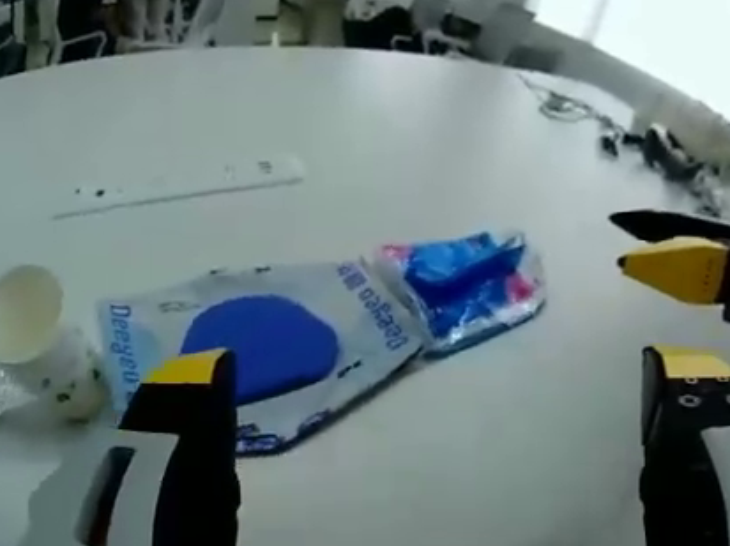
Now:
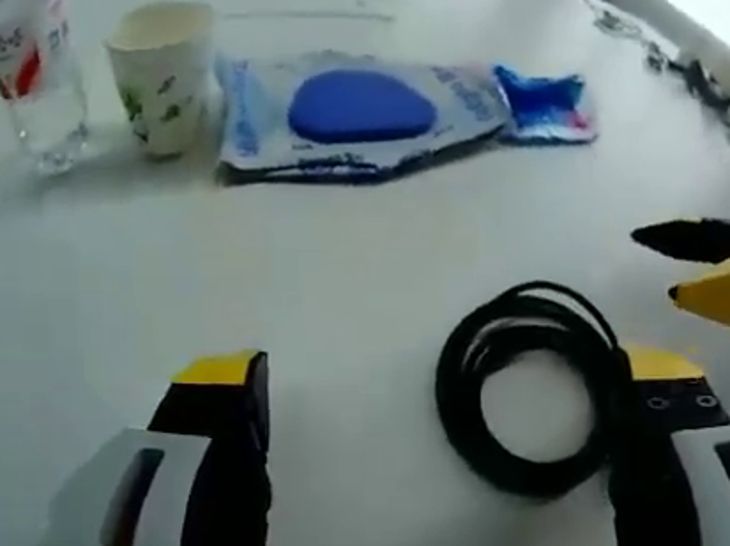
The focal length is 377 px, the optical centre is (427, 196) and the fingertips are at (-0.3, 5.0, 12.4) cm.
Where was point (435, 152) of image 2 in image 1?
[339, 410]
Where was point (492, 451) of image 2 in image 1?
out of view
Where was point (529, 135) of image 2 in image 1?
[457, 338]
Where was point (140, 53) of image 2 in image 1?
[15, 363]
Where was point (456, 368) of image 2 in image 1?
out of view
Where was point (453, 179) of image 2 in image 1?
[365, 427]
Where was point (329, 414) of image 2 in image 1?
out of view
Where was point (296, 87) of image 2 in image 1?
[185, 331]
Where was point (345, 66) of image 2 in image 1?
[236, 292]
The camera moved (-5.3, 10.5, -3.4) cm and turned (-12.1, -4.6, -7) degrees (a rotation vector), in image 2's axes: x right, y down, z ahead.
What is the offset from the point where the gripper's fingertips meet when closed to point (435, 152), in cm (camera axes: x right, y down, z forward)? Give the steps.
Match in image 1: (339, 410)
Lens distortion: too large to triangulate
Depth by eye ≈ 26.0 cm
Right of the camera = (x - centre x) · depth / focal length = (435 - 427) · 26.0 / 377 = 0.6 cm
Down from the camera = (y - centre y) · depth / focal length = (152 - 196) · 26.0 / 377 = -3.0 cm
From the fingertips = (right, down, depth) - fingertips = (0.6, -3.0, 26.0) - (-0.3, 5.0, 12.4) = (0.9, -8.0, 13.6) cm
If I closed now, would that point be between the fingertips? no
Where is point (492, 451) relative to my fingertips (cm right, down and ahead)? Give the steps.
Match in image 1: out of view, so can't triangulate
Depth by eye ≈ 13.6 cm
Right of the camera ≈ 2.9 cm
Down from the camera ≈ 11.2 cm
From the fingertips = (right, down, depth) - fingertips = (2.9, 11.2, 13.6) - (-0.3, 5.0, 12.4) = (3.2, 6.2, 1.2) cm
If I closed now, would that point be between the fingertips? no
